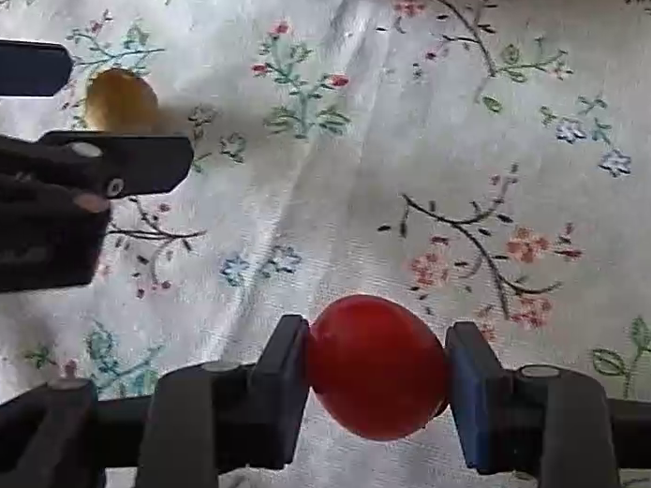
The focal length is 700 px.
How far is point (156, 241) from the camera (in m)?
0.215
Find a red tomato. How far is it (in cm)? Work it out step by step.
Position in the image: (376, 367)
Opposite edges: (325, 308), (425, 422)
Apparent span = √((425 − 325)² + (422 − 308)²) = 152 px
Physical span ≈ 3.0 cm
Distance from the camera = focal length × physical span ÷ apparent span = 700 × 3.0 ÷ 152 = 13.8 cm
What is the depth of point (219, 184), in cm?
22.4
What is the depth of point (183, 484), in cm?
6.7
